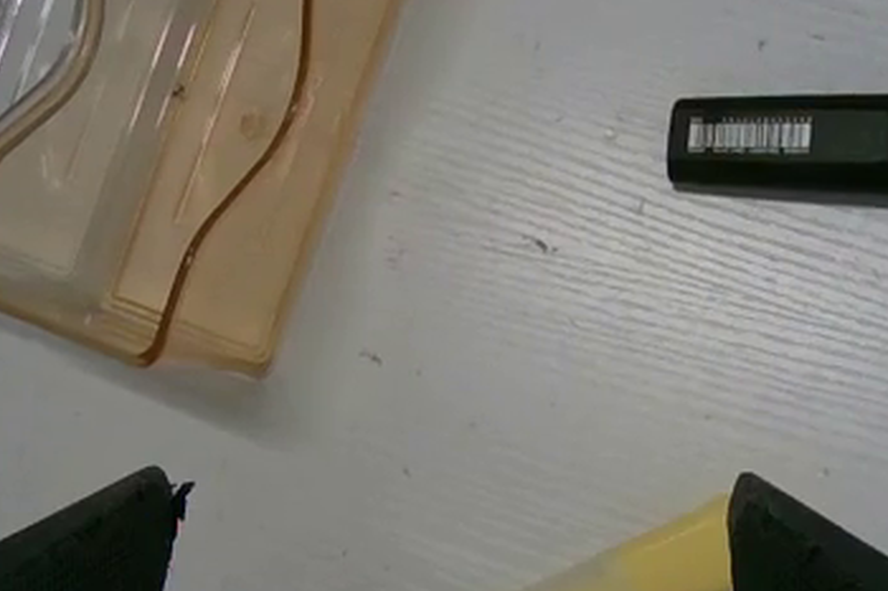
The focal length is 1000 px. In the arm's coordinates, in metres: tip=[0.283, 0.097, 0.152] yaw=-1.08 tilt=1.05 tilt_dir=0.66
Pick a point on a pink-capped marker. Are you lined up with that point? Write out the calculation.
Pink-capped marker: at (884, 145)
Where the gripper would land if lowered straight down: (607, 509)
Gap right in the image ≈ 0.076 m
Gap up in the image ≈ 0.093 m
Image right, in the arm's axes = (cos(yaw), sin(yaw)) = (cos(-1.08), sin(-1.08)) = (0.471, -0.882)
Image up, in the arm's axes = (-sin(yaw), cos(yaw)) = (0.882, 0.471)
Move = gap right × image right + gap up × image up = 0.076 × (0.471, -0.882) + 0.093 × (0.882, 0.471) = (0.118, -0.023) m
Target = tip + move = (0.283, 0.097) + (0.118, -0.023) = (0.401, 0.074) m
Distance to move = √(0.118² + (-0.023)²) = 0.120 m
Lined up (within 0.02 m)? 0.120 ≥ 0.02, so no
